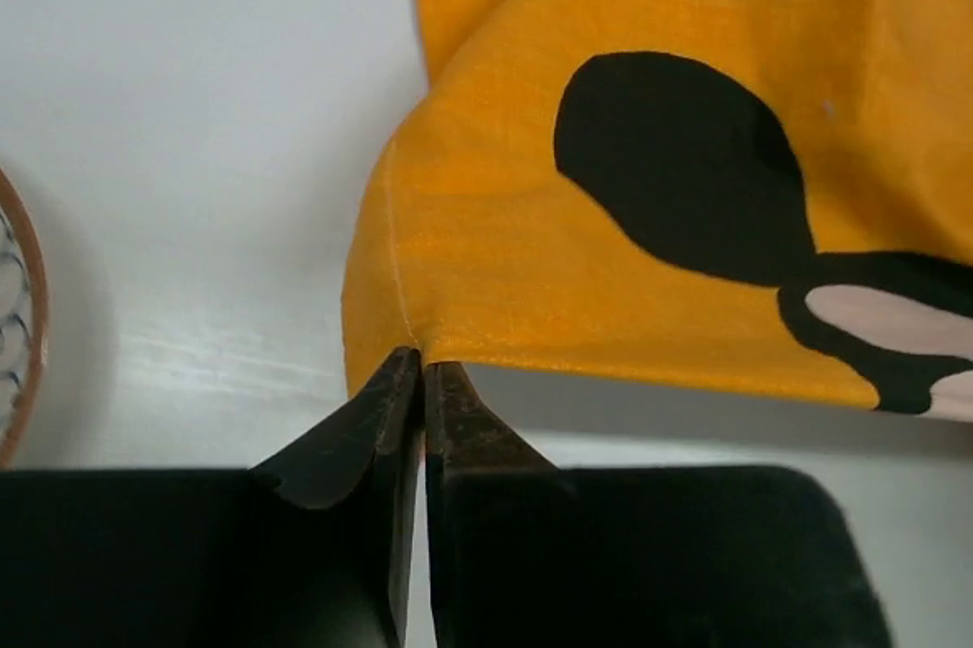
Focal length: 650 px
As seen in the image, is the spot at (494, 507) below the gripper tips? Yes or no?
Yes.
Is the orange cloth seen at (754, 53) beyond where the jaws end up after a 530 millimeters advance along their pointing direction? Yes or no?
No.
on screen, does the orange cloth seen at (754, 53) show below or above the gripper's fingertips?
Above.
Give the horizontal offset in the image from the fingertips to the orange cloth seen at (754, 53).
165 millimeters right.
